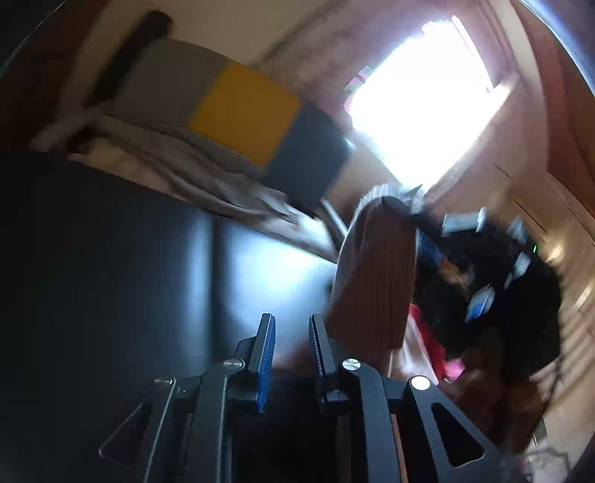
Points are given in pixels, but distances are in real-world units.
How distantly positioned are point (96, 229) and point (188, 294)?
19.6 centimetres

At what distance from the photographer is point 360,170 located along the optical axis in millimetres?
1363

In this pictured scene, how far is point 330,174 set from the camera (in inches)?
42.20

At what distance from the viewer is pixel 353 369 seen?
0.07 meters

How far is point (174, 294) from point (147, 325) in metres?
0.07

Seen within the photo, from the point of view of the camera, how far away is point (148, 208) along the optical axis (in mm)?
377

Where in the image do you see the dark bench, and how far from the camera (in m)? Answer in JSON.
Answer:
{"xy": [149, 260], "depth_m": 0.311}

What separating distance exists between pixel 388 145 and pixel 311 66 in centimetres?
74.3

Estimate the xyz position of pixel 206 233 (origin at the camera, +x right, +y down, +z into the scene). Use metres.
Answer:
(-0.171, -0.048, 0.439)

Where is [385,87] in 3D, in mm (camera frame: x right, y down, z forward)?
(523, -955, 947)

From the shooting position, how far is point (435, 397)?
0.06 m

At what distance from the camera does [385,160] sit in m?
1.35

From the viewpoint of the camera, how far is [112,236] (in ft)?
0.94

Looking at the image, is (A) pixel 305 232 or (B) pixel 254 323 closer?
(B) pixel 254 323

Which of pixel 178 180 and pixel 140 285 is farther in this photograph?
pixel 178 180

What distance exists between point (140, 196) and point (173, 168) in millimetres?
311

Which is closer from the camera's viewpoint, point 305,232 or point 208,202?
point 208,202

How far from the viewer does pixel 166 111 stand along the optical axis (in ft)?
2.23
